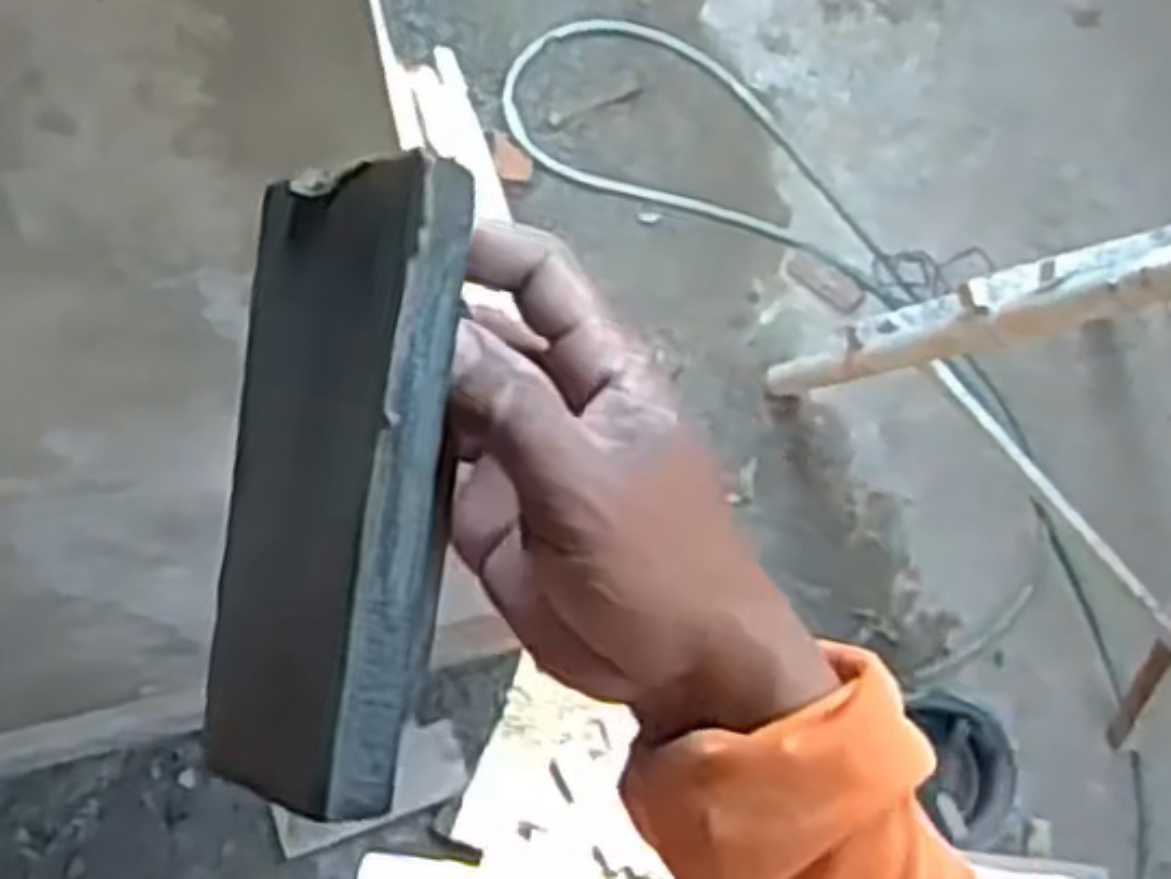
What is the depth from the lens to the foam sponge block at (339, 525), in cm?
33.1
